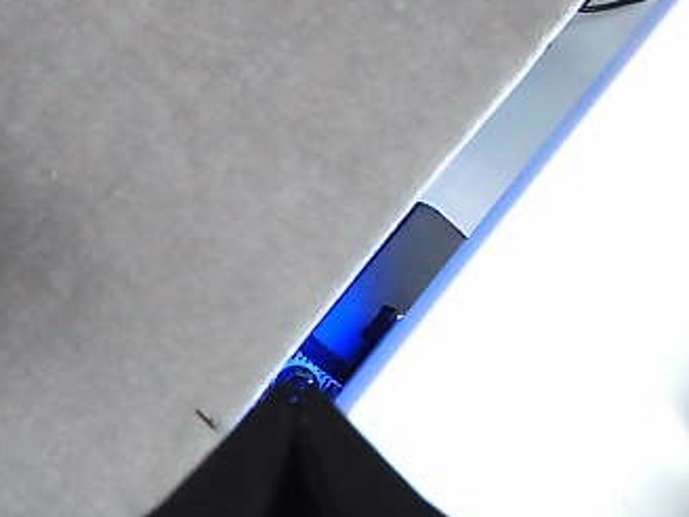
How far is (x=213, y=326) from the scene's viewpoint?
309mm

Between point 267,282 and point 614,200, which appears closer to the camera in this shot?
point 267,282

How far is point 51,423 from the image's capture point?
289 mm

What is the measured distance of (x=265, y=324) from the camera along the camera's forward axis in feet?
1.033

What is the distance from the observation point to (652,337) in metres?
0.357

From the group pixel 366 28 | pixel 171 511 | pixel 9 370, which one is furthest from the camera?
pixel 366 28

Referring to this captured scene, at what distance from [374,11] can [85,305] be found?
0.482 feet

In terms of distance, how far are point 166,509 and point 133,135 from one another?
0.229 m

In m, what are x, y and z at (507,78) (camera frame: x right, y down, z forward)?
(0.060, -0.067, 0.355)

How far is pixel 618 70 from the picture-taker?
372 mm

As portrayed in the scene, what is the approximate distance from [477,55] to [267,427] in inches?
10.40

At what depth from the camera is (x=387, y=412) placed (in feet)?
1.056

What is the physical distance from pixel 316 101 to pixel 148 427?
0.124 m

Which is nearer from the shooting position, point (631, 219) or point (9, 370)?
point (9, 370)

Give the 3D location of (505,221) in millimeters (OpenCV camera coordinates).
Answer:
(58, -13, 347)

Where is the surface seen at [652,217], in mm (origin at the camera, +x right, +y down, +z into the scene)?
(115, -16, 365)

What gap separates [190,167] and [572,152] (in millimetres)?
144

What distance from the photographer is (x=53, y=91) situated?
0.990ft

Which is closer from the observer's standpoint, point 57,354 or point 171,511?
point 171,511

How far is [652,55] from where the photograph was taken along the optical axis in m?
0.377

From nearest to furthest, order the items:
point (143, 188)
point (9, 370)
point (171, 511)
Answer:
point (171, 511) < point (9, 370) < point (143, 188)

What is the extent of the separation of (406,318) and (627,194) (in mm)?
100

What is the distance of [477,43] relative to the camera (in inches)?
13.95
